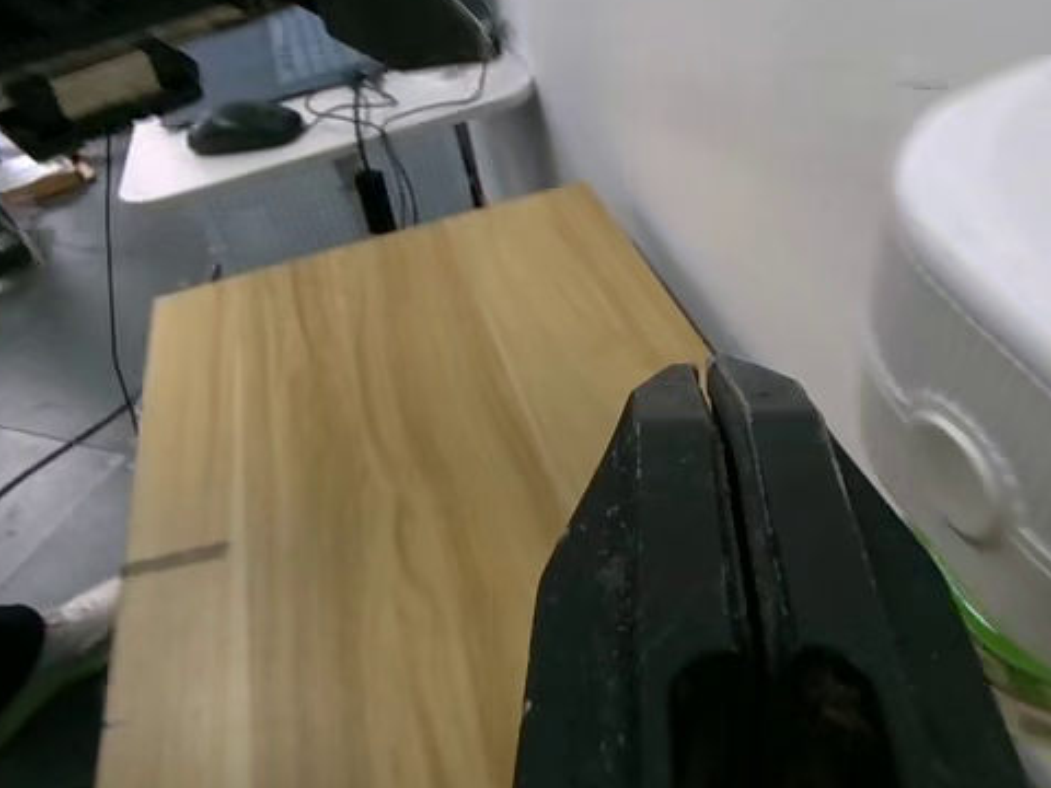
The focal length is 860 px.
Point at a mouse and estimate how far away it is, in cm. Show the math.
Location: (250, 119)
Opposite edges: (186, 132), (304, 120)
Size in pixels = √((304 − 186)² + (132 − 120)²) = 119 px
True size ≈ 11.7 cm
Distance = focal length × true size ÷ size in pixels = 860 × 11.7 ÷ 119 = 84.6 cm
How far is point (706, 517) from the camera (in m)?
0.07
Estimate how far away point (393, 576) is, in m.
0.37
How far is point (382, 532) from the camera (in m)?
0.39
